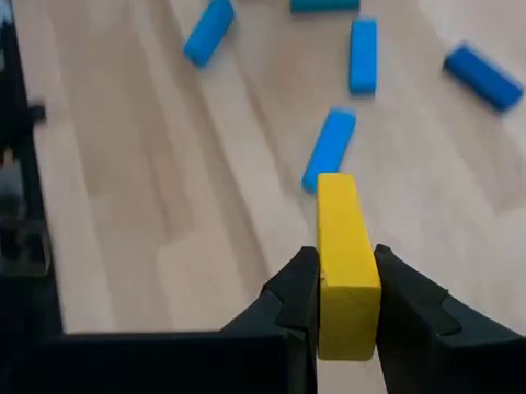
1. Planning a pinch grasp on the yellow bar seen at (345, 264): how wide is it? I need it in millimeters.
Around 14 mm.
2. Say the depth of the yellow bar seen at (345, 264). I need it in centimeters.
Around 8.8 cm.
